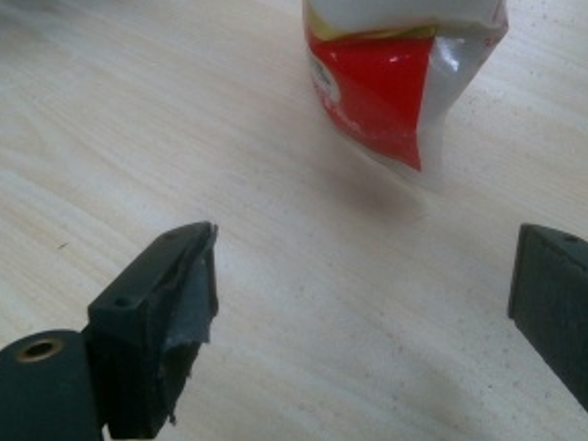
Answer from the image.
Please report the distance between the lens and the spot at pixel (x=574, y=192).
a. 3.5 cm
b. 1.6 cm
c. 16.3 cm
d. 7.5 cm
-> c
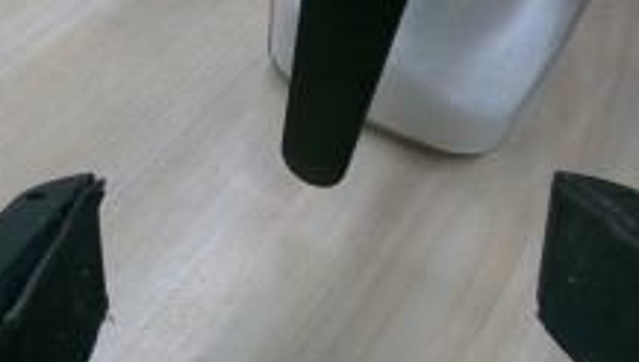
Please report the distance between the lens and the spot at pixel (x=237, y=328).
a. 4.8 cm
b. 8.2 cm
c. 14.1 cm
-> c
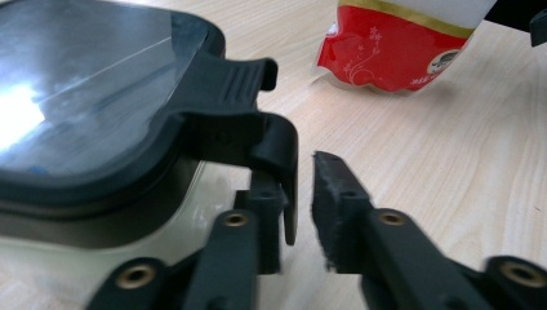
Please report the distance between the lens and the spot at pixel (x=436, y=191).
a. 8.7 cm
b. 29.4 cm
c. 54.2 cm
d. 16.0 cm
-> d
